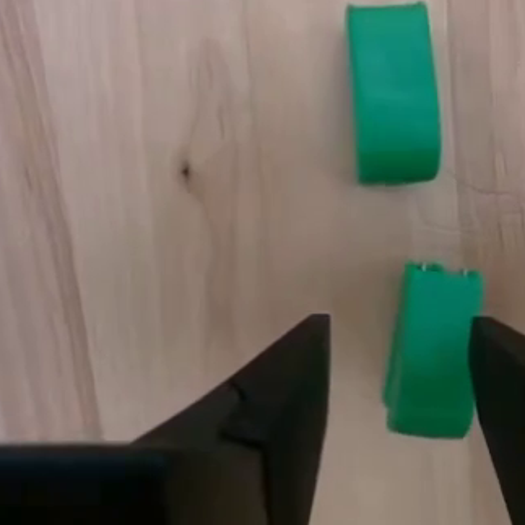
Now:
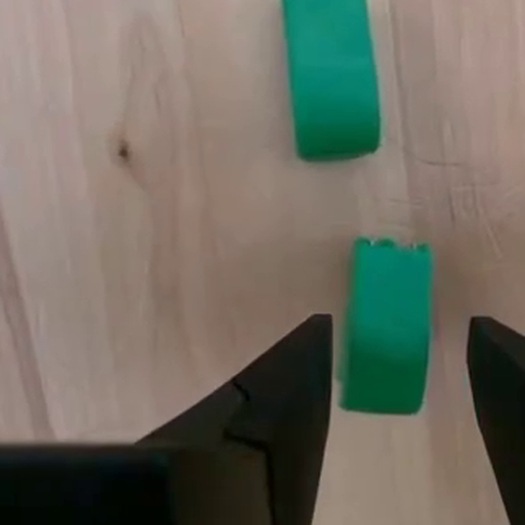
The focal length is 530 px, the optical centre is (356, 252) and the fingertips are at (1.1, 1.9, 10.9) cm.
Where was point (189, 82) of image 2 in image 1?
[252, 104]
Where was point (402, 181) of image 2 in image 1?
[453, 207]
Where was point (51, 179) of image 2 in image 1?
[115, 195]
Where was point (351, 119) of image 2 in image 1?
[412, 149]
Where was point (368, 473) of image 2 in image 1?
[406, 495]
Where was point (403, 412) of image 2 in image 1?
[451, 436]
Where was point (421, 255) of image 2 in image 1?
[471, 282]
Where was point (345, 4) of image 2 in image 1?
[410, 37]
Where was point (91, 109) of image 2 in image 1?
[157, 130]
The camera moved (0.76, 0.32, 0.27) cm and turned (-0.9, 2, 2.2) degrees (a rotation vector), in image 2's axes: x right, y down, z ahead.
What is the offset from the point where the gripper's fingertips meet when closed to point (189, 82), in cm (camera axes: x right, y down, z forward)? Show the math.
Same point in image 1: (252, 104)
Lens distortion: small
With the camera's turn undone = (252, 104) rotated by (0.9, -2, -2.2) degrees = (226, 98)
Disparity in x = 226 − 189 = 37 px
Pixels from centre = 226 − 356 = -130 px
Depth = (focal length × move right − pixels from centre × move ahead) / disparity = (530 × 0.76 − (-130) × 0.27) / 37 = (402.8 − (-35.1)) / 37 = 437.9 / 37 = 11.8 cm
Right of the camera = (x − centre x) × depth / focal length = (189 − 356) × 11.8 / 530 = -3.7 cm
Down from the camera = (y − centre y) × depth / focal length = (82 − 252) × 11.8 / 530 = -3.8 cm
From the fingertips = (right, down, depth) − fingertips = (-3.7, -3.8, 11.8) − (1.1, 1.9, 10.9) = (-4.8, -5.7, 0.9) cm
Is that point where the fingertips would close? no
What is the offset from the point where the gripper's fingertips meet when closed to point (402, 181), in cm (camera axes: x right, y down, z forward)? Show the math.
Same point in image 1: (453, 207)
Lens distortion: small
With the camera's turn undone = (453, 207) rotated by (0.9, -2, -2.2) degrees = (432, 196)
Disparity in x = 432 − 402 = 30 px
Pixels from centre = 432 − 356 = 76 px
Depth = (focal length × move right − pixels from centre × move ahead) / disparity = (530 × 0.76 − 76 × 0.27) / 30 = (402.8 − 20.52) / 30 = 382.28 / 30 = 12.7 cm
Right of the camera = (x − centre x) × depth / focal length = (402 − 356) × 12.7 / 530 = 1.1 cm
Down from the camera = (y − centre y) × depth / focal length = (181 − 252) × 12.7 / 530 = -1.7 cm
From the fingertips = (right, down, depth) − fingertips = (1.1, -1.7, 12.7) − (1.1, 1.9, 10.9) = (0.0, -3.6, 1.8) cm
Is that point where the fingertips would close? no
